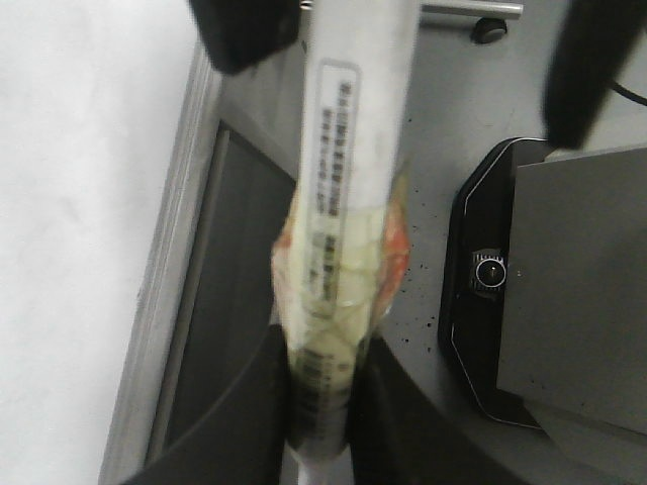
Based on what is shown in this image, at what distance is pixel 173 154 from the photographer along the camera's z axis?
25.3 cm

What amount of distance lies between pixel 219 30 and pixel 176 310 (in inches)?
8.04

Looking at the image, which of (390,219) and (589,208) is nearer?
(390,219)

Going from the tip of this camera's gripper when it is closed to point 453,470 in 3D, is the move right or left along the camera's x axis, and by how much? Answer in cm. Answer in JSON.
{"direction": "right", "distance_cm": 1.7}

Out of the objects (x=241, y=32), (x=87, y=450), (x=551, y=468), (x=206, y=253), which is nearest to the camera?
(x=241, y=32)

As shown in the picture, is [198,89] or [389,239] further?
[198,89]

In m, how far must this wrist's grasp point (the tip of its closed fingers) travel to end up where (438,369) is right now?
0.953

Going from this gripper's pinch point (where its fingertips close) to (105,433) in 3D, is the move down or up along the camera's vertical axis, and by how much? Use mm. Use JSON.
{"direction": "down", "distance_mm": 69}

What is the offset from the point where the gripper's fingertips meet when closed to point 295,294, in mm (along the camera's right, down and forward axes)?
(-5, -20, -26)

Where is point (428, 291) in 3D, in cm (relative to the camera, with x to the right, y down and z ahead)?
(21.5, 14.3, 102.8)

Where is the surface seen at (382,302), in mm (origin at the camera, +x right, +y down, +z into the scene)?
(12, 16, 99)

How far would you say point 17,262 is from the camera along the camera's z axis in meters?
0.211

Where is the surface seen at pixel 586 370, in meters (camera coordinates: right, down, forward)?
(0.308, 0.174, 0.590)

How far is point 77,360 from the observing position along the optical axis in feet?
0.755

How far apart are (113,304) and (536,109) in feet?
3.341

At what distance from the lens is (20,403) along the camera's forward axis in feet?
0.707

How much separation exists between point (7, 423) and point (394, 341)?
87.4 cm

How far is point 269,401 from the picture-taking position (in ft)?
0.267

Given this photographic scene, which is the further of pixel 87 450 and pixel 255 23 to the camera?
pixel 87 450

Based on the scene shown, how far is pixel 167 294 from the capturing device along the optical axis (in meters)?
0.251

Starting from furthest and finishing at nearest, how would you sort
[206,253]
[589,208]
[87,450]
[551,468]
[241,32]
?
[551,468] > [589,208] > [206,253] > [87,450] > [241,32]

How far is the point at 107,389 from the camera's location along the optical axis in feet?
0.790

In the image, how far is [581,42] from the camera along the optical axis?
0.054 m

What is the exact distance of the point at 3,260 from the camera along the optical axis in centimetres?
20.7

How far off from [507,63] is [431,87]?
0.169 meters

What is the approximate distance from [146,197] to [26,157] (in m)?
0.053

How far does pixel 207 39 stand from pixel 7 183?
0.171 meters
